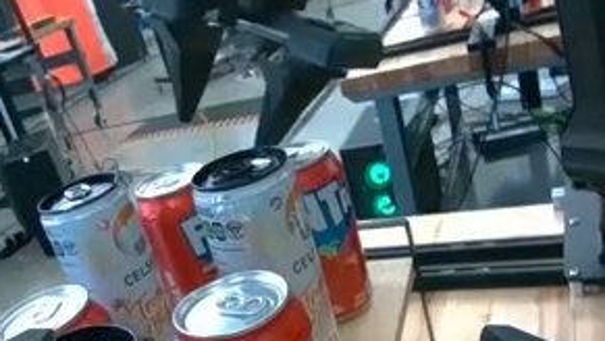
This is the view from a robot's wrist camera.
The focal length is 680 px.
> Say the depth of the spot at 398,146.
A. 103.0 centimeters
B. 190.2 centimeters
B.
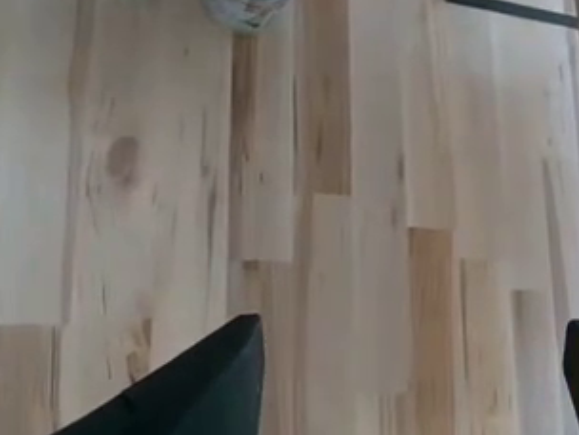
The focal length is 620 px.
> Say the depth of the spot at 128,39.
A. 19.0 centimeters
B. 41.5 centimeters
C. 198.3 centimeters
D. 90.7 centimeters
B.
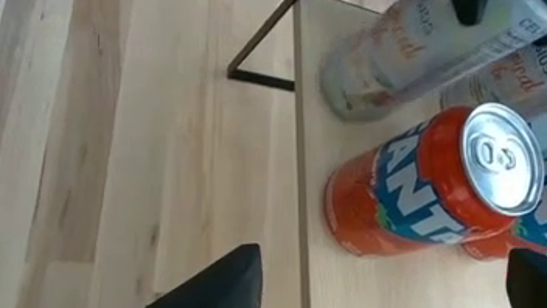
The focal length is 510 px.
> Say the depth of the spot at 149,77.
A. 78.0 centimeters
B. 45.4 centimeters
B.
